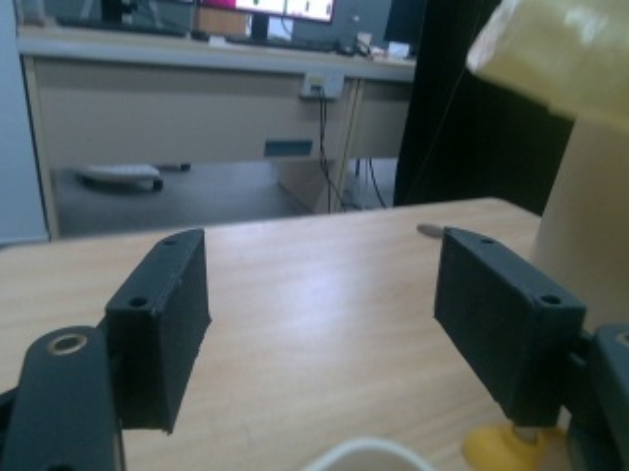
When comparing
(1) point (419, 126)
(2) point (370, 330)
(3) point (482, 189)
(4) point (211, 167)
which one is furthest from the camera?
(4) point (211, 167)

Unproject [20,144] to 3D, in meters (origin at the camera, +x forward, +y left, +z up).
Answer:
(1.205, 0.881, 0.274)

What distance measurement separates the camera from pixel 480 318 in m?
0.088

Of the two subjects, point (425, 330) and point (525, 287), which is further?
point (425, 330)

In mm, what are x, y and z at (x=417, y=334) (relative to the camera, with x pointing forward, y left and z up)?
(412, -96, -94)

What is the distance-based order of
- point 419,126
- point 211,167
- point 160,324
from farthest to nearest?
point 211,167, point 419,126, point 160,324

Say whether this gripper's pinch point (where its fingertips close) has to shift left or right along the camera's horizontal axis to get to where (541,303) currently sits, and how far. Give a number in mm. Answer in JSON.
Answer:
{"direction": "right", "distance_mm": 37}

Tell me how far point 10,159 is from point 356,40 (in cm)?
154.3

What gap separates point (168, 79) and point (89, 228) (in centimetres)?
67.2

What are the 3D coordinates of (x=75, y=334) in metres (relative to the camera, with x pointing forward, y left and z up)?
(0.065, 0.038, -0.016)

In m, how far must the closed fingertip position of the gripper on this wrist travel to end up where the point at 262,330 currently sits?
0.280

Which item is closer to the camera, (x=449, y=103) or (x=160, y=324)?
(x=160, y=324)

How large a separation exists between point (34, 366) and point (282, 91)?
5.249 ft

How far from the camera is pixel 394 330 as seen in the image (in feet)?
1.351

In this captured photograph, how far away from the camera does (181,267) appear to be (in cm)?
8.2

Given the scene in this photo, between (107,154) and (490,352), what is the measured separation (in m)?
1.508

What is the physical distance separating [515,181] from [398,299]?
1311mm

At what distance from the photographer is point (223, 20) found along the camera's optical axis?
71.07 inches

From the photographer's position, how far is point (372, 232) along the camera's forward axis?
59.8 centimetres

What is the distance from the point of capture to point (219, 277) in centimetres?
44.0

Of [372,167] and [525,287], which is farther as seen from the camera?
[372,167]

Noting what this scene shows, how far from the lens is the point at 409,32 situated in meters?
2.169

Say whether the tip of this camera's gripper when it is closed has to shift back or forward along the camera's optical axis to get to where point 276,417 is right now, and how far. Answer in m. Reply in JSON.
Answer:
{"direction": "forward", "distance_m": 0.186}

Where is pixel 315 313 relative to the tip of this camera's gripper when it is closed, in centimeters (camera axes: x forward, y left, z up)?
(30.2, 0.0, -6.8)

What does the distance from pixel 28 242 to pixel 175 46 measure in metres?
0.814

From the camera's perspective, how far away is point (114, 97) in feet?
4.263

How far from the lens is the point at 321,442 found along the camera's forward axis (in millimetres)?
288
